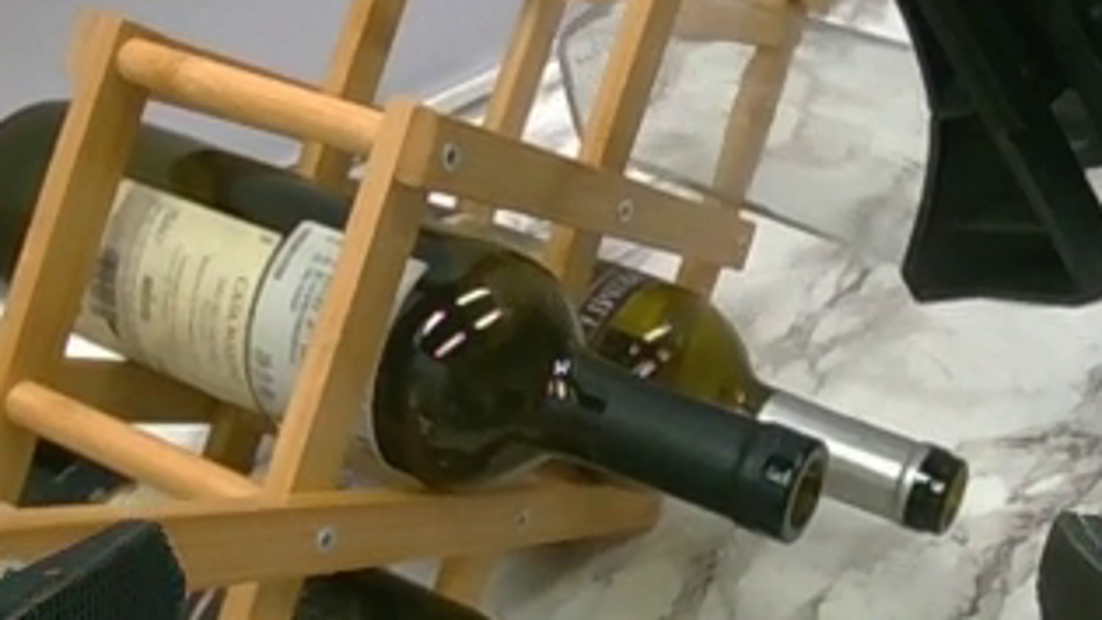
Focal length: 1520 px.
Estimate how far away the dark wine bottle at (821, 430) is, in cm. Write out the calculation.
Real span ~ 14.1 cm
Opposite edges: (591, 287), (954, 513)
Span in pixels = sqrt((954 - 591)**2 + (513 - 287)**2) = 428 px
Distance = focal length * real span / span in pixels = 1520 * 14.1 / 428 = 50.1 cm
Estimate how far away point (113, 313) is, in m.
0.462
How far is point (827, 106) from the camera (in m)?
0.790
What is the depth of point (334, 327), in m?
0.382
